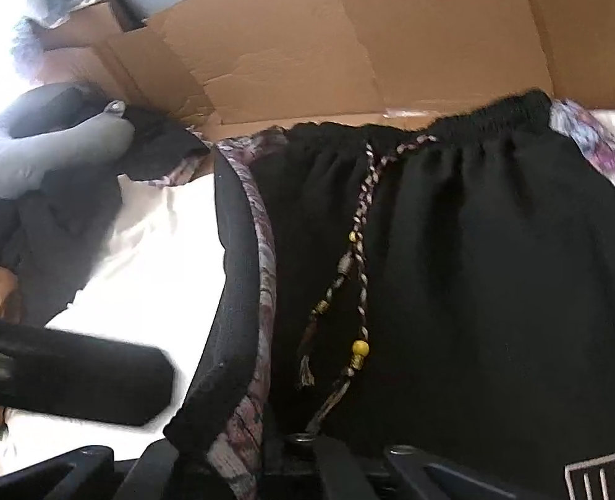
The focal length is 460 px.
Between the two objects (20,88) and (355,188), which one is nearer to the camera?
(355,188)

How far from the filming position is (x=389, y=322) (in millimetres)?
310

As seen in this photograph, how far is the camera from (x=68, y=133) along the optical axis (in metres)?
0.60

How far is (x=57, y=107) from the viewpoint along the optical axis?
2.242 ft

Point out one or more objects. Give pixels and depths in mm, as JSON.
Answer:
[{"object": "grey neck pillow", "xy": [29, 154], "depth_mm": 556}, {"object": "white sheet", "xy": [154, 234], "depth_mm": 544}]

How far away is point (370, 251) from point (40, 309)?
1.461 feet

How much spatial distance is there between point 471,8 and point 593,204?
22.0 centimetres

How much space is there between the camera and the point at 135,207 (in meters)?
0.57

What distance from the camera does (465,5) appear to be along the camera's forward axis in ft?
1.24

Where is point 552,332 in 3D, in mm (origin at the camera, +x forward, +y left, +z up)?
(255, -156, -47)

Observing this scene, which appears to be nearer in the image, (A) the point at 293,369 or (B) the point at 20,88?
(A) the point at 293,369

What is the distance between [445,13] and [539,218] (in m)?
0.23

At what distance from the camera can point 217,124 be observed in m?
0.74

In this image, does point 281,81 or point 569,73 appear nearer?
point 569,73

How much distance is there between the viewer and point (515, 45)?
1.253 ft

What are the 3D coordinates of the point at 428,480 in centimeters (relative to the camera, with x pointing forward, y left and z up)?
(7.5, -2.3, -4.1)

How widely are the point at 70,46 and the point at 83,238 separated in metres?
0.38

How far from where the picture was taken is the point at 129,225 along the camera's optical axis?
558 mm
